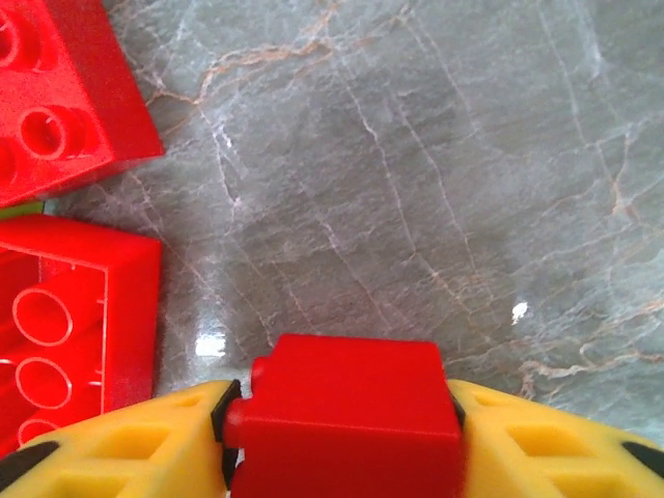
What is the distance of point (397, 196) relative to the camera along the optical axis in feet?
0.29

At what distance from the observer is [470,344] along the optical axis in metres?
0.10

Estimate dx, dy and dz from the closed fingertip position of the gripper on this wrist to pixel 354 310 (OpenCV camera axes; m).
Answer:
(0.004, -0.020, 0.004)

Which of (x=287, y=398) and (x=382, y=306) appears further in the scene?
(x=382, y=306)

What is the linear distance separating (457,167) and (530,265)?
0.091 feet

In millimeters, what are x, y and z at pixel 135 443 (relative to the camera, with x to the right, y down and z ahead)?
(-36, 35, 72)

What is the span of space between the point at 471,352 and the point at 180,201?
0.256ft

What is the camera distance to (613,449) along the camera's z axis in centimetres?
6.1

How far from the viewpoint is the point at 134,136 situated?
82 mm

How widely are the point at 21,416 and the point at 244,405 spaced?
0.07 metres

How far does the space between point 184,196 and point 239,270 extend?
0.02 m

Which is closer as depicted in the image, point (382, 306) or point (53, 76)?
point (53, 76)

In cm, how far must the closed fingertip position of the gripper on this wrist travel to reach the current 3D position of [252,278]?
3.4

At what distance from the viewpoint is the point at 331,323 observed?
9.9cm

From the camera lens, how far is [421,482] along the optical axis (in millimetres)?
69

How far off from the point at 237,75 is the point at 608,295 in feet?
0.31

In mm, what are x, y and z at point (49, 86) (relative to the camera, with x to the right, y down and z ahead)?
(-51, -29, 72)

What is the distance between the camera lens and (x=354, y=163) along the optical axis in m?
0.09

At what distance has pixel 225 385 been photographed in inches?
3.38

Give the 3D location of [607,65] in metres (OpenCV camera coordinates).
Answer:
(0.053, -0.035, 0.078)

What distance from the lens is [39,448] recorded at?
0.06m

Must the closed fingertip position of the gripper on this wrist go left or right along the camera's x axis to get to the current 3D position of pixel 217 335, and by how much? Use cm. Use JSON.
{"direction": "left", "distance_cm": 3.1}
